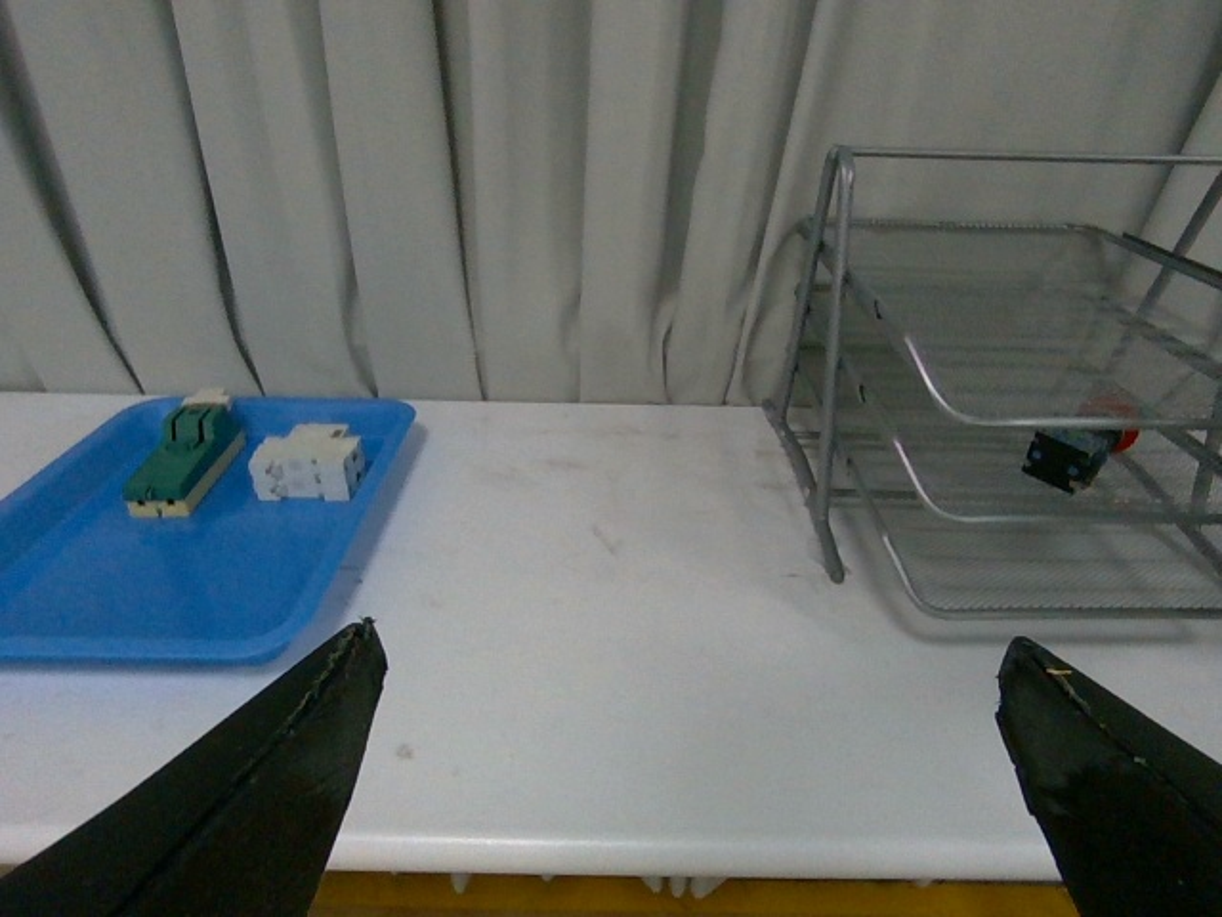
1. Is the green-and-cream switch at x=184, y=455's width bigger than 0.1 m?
no
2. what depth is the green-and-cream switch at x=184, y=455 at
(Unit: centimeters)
59.2
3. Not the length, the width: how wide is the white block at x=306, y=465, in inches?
3.3
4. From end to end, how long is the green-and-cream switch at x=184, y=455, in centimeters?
11.8
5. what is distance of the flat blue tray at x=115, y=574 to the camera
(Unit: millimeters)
519
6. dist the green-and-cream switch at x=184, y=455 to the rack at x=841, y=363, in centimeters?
50.5
